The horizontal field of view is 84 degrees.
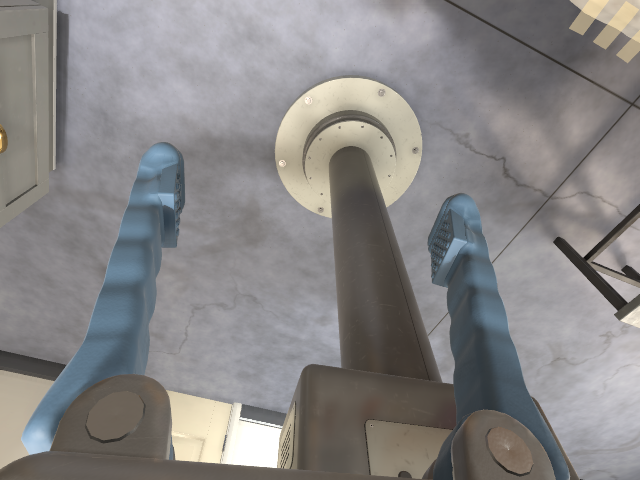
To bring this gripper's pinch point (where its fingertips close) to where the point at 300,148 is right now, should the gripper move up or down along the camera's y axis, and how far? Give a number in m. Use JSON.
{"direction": "up", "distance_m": 0.311}

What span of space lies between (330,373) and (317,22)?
1.09 m

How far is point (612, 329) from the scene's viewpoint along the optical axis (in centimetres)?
192.7

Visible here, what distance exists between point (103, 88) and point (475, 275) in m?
1.45

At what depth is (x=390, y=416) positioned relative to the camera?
0.39m

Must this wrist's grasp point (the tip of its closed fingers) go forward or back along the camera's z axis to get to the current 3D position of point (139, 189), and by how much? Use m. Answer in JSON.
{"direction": "back", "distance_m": 0.044}

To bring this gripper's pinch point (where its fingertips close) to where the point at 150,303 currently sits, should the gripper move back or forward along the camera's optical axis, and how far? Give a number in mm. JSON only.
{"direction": "back", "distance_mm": 69}

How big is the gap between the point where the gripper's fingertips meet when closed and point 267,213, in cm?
135.0

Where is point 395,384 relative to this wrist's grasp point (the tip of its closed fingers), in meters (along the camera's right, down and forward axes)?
(0.093, 0.193, 0.252)

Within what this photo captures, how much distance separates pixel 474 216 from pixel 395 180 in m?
1.25

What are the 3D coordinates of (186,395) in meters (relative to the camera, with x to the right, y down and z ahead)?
(-0.829, 0.966, 2.224)

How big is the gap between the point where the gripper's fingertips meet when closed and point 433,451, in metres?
0.33

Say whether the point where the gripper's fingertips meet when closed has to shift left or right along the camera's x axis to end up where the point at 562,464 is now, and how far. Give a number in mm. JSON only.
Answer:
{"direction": "right", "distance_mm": 54}

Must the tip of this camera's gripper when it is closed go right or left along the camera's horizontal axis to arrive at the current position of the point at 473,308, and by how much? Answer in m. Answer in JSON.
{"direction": "right", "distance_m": 0.051}

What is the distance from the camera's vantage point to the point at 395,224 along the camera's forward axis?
1.54 m

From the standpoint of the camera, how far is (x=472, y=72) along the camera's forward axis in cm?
120.0

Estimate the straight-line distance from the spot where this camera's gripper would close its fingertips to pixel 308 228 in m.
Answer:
1.37

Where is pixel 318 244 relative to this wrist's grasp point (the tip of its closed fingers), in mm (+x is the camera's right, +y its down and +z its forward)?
(-4, 41, 1422)

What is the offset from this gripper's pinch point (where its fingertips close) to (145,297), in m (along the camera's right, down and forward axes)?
(-0.046, 0.037, -0.075)

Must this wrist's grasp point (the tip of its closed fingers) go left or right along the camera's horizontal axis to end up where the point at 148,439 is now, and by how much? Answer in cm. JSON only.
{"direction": "left", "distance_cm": 2.7}
